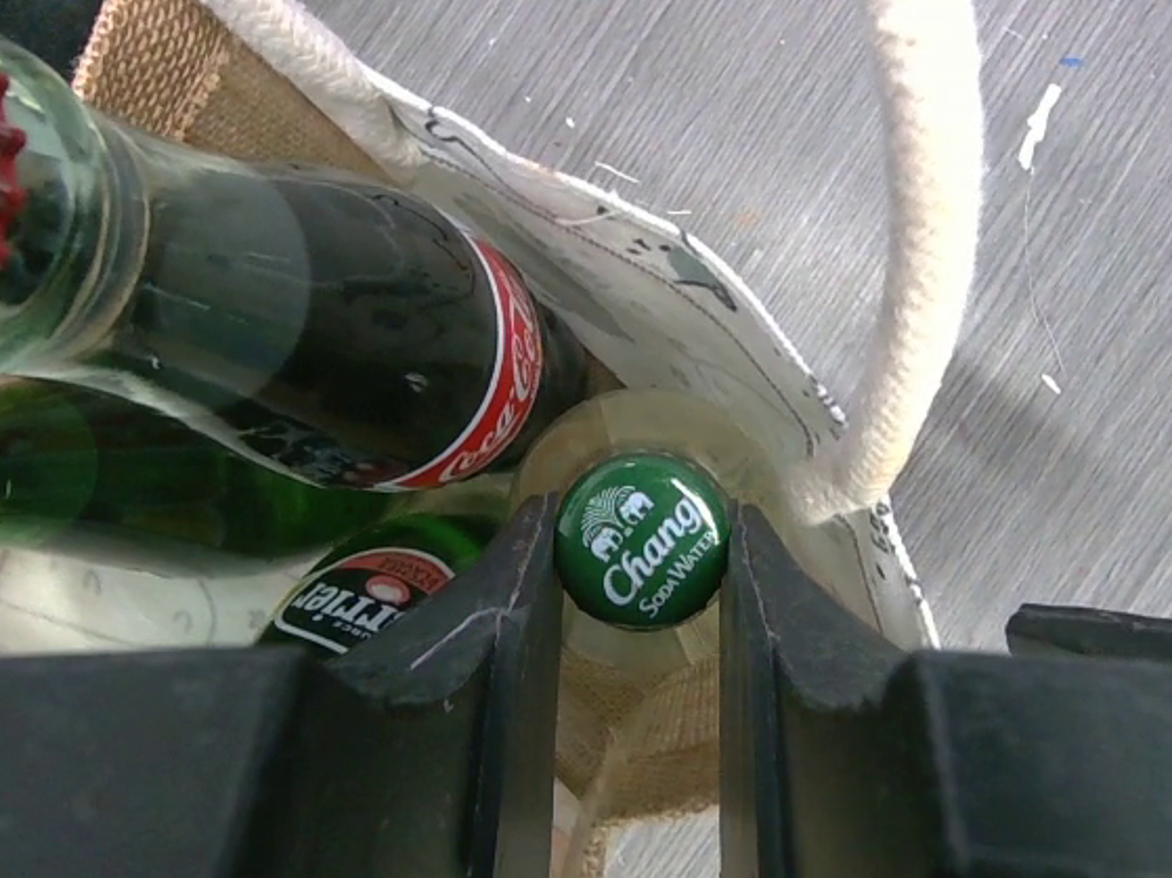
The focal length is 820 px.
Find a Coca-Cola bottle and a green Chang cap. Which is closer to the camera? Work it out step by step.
Coca-Cola bottle: at (296, 309), depth ≈ 10.2 cm
Green Chang cap: at (640, 533), depth ≈ 12.2 cm
Compare the depths: 10.2 < 12.2
Closer to the camera: Coca-Cola bottle
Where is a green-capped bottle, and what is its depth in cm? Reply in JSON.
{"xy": [644, 466], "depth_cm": 12.4}
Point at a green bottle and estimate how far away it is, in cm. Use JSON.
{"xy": [91, 476], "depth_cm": 14.8}
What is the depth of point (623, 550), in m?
0.122
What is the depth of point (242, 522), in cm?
19.4
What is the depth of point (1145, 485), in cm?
28.8
